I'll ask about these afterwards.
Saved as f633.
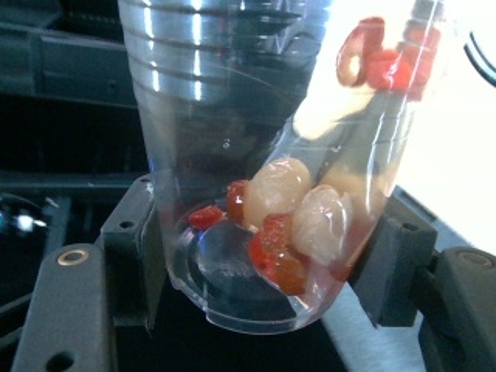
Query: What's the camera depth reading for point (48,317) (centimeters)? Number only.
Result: 5.4
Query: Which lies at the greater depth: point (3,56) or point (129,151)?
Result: point (3,56)
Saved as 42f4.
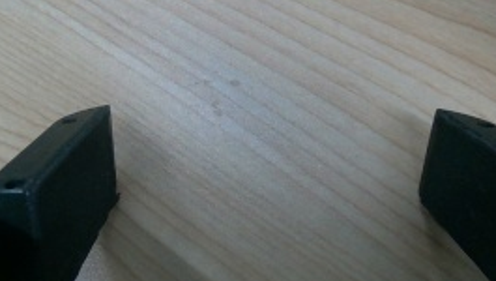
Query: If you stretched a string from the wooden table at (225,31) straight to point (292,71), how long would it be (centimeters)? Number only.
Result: 2.5
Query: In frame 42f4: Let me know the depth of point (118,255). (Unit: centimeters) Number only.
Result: 9.6
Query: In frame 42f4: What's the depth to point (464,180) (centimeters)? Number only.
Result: 8.0
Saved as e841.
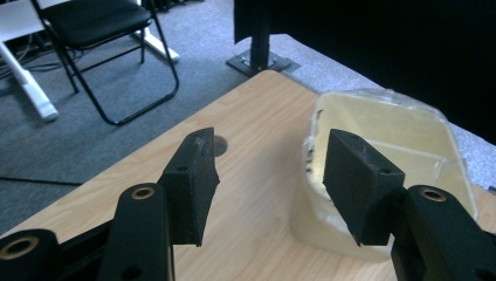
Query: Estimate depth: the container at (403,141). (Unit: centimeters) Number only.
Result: 33.7
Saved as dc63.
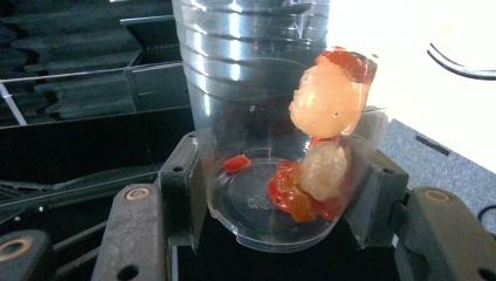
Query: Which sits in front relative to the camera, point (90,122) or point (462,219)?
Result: point (462,219)
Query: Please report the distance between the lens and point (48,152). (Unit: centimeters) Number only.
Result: 117.6
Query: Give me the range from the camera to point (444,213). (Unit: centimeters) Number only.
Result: 6.5
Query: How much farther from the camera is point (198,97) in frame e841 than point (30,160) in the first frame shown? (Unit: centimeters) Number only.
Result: 32.0
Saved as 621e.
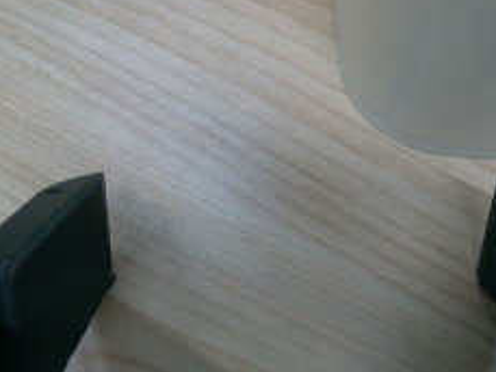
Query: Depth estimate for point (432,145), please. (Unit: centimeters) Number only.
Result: 11.5
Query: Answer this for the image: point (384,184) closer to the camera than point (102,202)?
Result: no
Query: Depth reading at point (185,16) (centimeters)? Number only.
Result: 13.7
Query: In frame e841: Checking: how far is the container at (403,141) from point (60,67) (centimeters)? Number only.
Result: 187.6
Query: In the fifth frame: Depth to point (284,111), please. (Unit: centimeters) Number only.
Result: 12.2
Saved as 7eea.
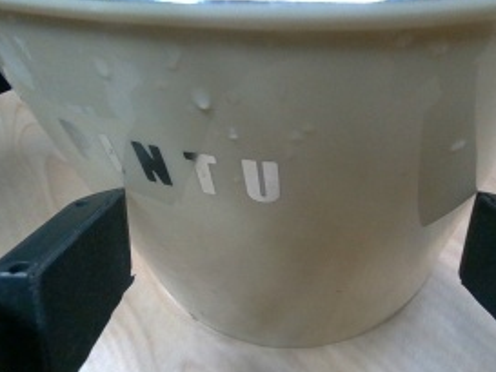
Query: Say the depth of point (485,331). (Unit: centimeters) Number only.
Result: 14.1
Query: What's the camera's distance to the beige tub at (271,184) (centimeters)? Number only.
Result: 7.8
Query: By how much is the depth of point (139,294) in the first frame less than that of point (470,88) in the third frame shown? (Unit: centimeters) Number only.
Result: 93.0
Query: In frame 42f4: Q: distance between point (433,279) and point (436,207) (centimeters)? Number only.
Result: 1.7
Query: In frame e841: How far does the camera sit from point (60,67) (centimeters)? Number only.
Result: 155.0
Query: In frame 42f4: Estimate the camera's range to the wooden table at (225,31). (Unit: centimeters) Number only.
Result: 12.4
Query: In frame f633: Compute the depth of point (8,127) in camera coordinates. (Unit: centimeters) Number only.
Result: 101.6
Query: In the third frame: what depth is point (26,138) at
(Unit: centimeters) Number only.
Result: 119.8
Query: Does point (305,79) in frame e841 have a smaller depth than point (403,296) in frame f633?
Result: no
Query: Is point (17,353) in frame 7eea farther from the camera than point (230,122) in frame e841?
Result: no
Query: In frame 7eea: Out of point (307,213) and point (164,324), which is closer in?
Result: point (307,213)
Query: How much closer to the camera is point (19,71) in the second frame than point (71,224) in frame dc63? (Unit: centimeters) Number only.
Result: 112.6
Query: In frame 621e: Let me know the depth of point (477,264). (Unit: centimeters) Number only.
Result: 10.3
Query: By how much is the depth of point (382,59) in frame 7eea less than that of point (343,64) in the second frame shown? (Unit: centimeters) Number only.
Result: 6.8
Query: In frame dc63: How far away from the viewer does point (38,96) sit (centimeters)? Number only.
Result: 199.2
